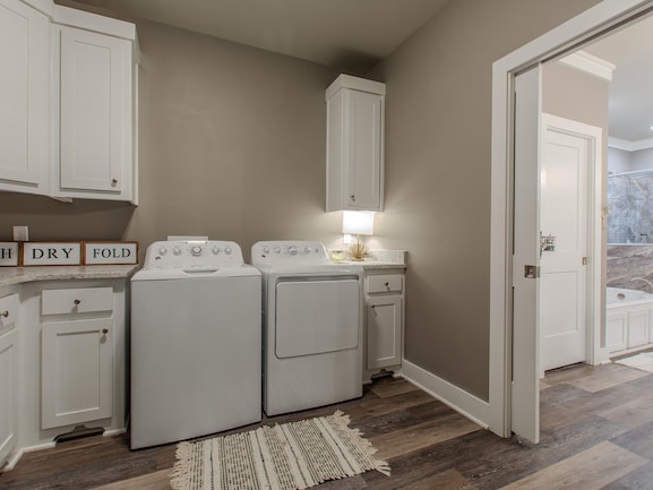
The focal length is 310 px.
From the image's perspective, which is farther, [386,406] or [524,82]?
[386,406]

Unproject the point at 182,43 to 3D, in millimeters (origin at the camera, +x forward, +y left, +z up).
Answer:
(2385, 1117, 1561)

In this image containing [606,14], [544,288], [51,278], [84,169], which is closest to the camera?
[606,14]

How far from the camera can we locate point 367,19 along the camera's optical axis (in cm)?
230

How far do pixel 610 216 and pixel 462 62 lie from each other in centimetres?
425

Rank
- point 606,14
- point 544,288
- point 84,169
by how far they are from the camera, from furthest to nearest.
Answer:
point 544,288, point 84,169, point 606,14

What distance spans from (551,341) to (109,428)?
3.29m

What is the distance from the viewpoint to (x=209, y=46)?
8.12ft

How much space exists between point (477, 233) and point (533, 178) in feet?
1.40

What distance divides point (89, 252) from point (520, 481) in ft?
9.00

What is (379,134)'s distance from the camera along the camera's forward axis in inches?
110

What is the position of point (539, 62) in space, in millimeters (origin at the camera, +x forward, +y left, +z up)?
(1629, -1088, 934)

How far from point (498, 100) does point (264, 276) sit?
67.6 inches

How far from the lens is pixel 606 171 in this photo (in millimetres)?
2972

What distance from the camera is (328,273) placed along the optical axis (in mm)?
2073

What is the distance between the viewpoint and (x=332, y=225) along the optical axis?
9.74 ft

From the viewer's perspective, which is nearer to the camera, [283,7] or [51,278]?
[51,278]

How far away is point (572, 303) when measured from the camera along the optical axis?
280 centimetres

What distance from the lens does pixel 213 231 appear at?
249 centimetres

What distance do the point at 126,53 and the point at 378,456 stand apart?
2.80 metres

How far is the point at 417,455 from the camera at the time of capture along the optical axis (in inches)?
62.4

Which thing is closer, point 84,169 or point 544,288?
point 84,169

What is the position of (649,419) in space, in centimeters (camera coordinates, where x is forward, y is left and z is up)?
(196, -197, -107)
